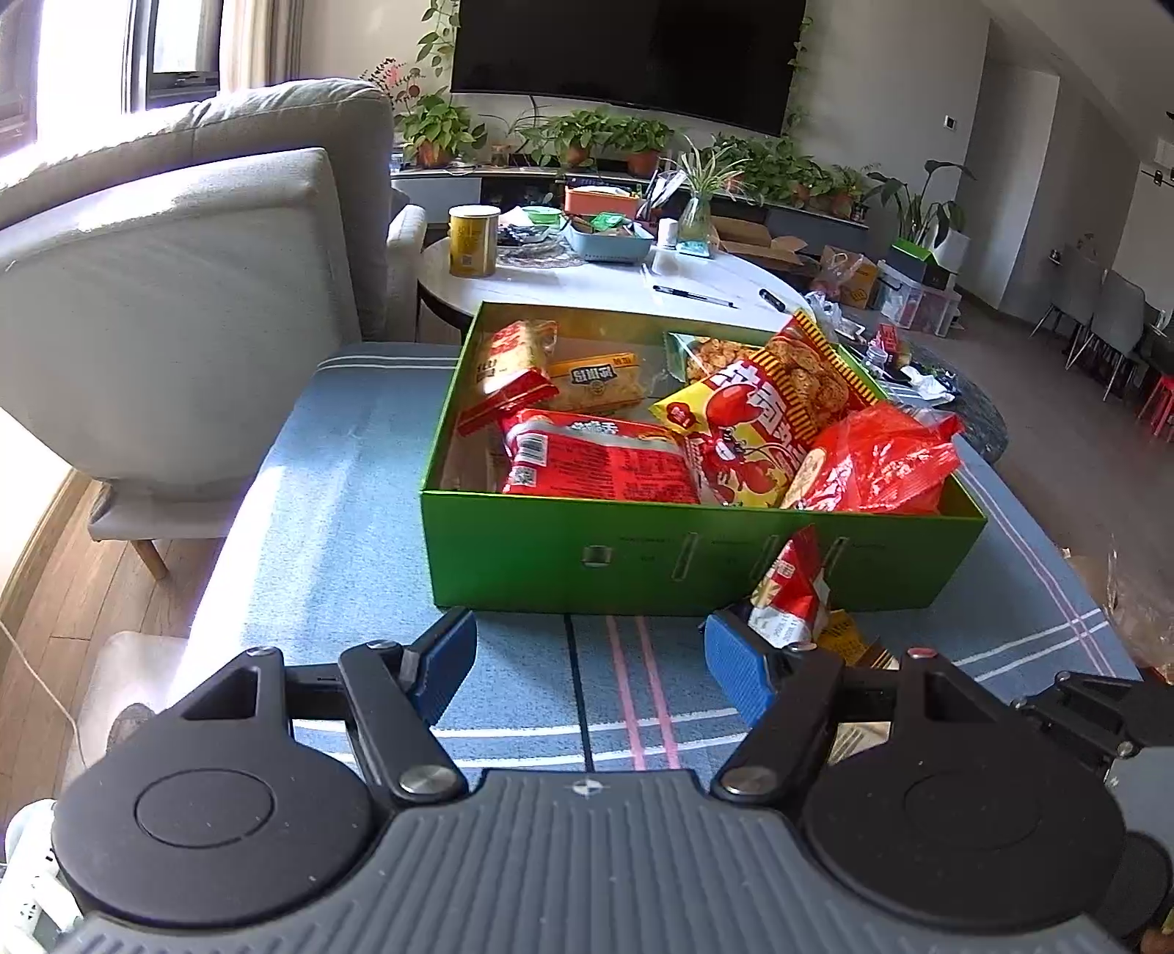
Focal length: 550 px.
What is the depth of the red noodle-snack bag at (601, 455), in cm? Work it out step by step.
Physical size ~ 8.6 cm
Edges: (506, 450), (685, 460)
Size in the image = sqrt((685 - 506)**2 + (460 - 450)**2) = 179 px
Distance from the camera = focal length * physical size / size in the image = 550 * 8.6 / 179 = 26.4 cm
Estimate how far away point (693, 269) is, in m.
1.050
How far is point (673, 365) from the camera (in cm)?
36.8
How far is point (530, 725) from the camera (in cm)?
20.4
